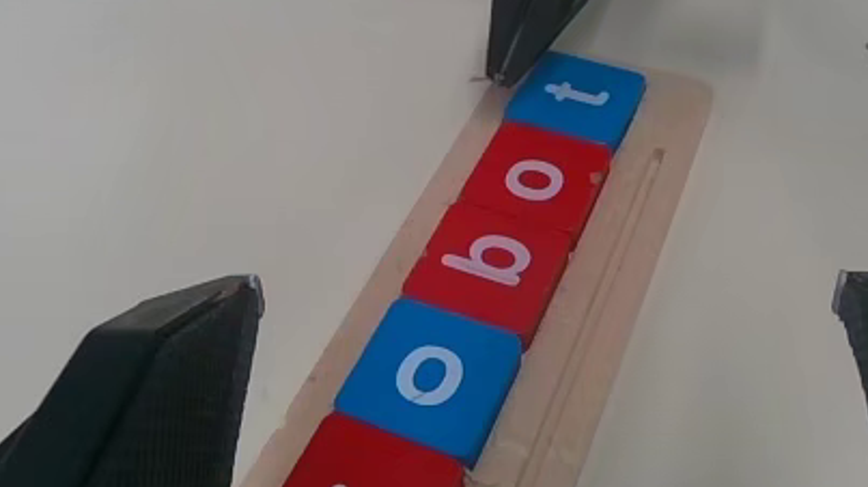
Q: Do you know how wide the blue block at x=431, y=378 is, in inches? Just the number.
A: 1.2
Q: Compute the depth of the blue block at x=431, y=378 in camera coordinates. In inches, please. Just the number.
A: 6.9
